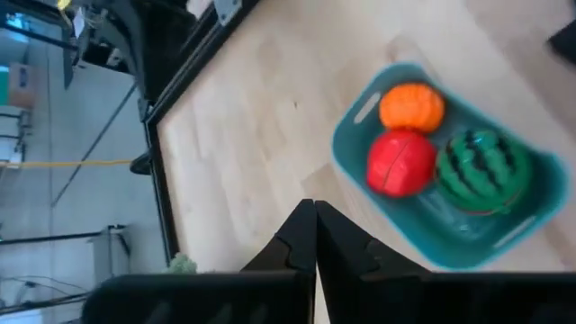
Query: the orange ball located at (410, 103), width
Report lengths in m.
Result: 0.051
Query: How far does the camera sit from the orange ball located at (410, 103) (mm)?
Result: 240
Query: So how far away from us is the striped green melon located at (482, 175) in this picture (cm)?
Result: 19.5
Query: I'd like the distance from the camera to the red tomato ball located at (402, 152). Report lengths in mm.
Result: 237
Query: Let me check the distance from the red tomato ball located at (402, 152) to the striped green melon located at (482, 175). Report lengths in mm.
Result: 59
